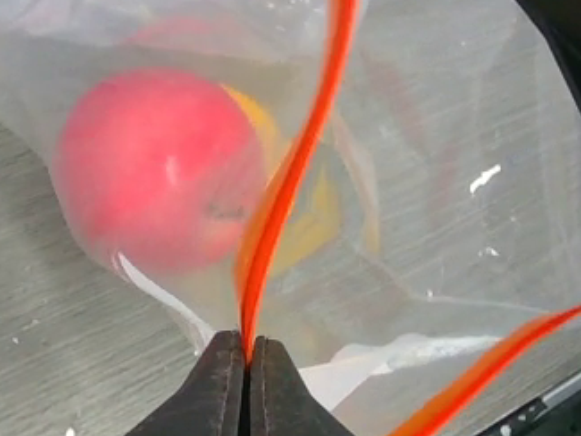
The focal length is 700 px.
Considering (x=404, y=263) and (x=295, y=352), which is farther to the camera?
(x=404, y=263)

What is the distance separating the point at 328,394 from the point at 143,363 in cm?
10.4

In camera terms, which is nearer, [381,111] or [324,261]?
[324,261]

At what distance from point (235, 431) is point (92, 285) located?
11.14 inches

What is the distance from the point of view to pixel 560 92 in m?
0.518

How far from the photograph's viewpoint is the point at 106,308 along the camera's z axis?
1.187 ft

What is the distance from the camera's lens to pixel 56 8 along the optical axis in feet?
1.138

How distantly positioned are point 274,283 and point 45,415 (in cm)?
14.2

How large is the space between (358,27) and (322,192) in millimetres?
116

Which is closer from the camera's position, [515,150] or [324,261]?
[324,261]

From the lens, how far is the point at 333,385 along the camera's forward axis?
39.1 centimetres

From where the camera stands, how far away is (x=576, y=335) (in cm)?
49.9

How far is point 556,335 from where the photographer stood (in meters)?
0.491

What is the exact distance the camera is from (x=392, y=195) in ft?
1.452

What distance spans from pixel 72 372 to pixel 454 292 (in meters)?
0.242

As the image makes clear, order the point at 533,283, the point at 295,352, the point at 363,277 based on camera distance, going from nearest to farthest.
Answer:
the point at 295,352 < the point at 363,277 < the point at 533,283

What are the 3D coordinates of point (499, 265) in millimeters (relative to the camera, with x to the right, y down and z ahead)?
(139, 32, 474)

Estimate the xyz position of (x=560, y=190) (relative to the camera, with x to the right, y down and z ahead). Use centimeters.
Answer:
(19.0, -1.9, 50.7)

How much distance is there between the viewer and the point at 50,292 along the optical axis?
1.151ft

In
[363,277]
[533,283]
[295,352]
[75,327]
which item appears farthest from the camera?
[533,283]

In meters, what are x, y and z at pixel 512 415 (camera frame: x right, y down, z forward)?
(0.147, 0.132, 0.466)

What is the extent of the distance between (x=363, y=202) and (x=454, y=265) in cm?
8.0

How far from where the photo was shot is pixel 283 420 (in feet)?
0.306
